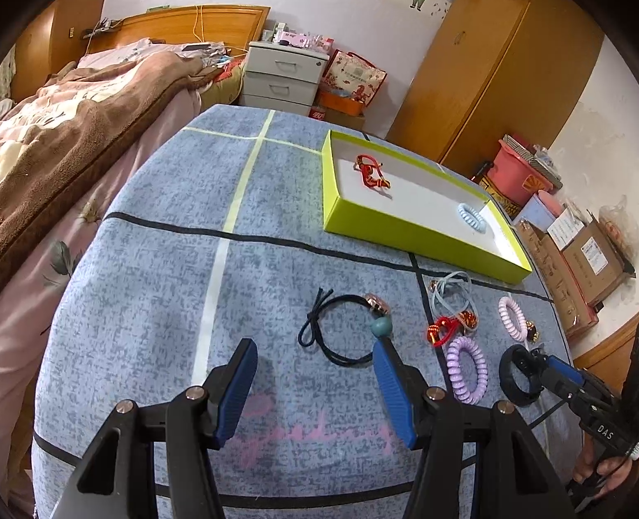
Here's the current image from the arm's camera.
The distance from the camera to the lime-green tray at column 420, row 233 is 197 mm.
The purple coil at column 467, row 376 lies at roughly 152 mm from the camera.
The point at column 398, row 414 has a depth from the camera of 72 mm.
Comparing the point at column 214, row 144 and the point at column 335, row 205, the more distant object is the point at column 214, row 144.
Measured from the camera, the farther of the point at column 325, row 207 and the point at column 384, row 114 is the point at column 384, row 114.
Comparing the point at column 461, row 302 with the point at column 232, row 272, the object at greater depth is the point at column 461, row 302.
